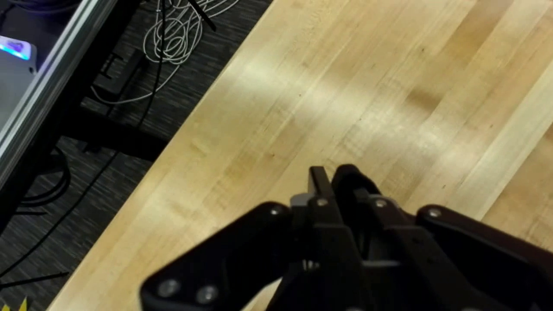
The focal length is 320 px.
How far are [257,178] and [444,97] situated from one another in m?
0.184

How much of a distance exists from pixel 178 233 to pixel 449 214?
269mm

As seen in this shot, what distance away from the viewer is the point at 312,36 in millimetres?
325

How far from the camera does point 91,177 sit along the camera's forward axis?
5.272 feet

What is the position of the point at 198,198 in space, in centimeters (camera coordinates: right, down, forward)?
(-8.0, 4.3, 32.5)

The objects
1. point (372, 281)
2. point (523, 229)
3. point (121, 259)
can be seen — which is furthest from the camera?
point (121, 259)

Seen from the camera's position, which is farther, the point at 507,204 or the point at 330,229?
the point at 507,204

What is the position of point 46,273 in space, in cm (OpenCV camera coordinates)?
(-114.3, 58.2, 157.7)

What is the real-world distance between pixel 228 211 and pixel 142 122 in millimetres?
1399

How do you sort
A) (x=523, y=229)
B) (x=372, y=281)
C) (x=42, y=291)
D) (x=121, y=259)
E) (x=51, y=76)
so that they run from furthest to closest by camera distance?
1. (x=42, y=291)
2. (x=51, y=76)
3. (x=121, y=259)
4. (x=523, y=229)
5. (x=372, y=281)

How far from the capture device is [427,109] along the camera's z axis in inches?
11.01

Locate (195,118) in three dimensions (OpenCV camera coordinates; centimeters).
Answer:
(-8.8, -4.1, 34.6)

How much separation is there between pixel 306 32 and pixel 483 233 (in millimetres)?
271

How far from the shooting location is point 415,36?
0.295m

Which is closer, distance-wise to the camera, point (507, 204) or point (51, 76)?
point (507, 204)

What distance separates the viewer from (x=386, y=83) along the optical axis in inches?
11.59

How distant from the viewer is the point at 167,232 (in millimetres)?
328

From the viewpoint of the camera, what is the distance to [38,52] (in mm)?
459

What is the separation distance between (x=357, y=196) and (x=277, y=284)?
0.558ft

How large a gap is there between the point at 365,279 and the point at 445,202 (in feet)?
0.716

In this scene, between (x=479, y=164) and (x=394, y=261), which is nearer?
(x=394, y=261)

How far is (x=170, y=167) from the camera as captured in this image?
342 mm

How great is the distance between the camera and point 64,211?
5.298 ft
